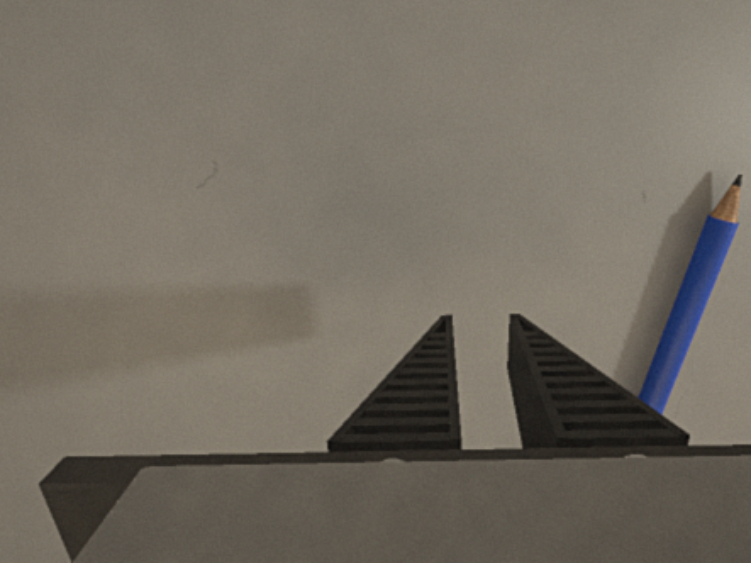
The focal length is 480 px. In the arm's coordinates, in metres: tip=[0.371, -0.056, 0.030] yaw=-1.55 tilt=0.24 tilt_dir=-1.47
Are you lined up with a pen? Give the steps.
Pen: at (692, 299)
Where the gripper would land: (452, 298)
Offset right in the picture ≈ 0.080 m
Offset up in the picture ≈ -0.007 m
Picture right, in the arm's axes = (cos(yaw), sin(yaw)) = (cos(-1.55), sin(-1.55)) = (0.021, -1.000)
Picture up, in the arm's axes = (-sin(yaw), cos(yaw)) = (1.000, 0.021)
Move = offset right × picture right + offset up × picture up = 0.080 × (0.021, -1.000) + (-0.007) × (1.000, 0.021) = (-0.005, -0.080) m
Goal = tip + move = (0.371, -0.056) + (-0.005, -0.080) = (0.366, -0.136) m
Length of the move = √((-0.005)² + (-0.080)²) = 0.080 m
Lined up (within 0.02 m)? 0.080 ≥ 0.02, so no
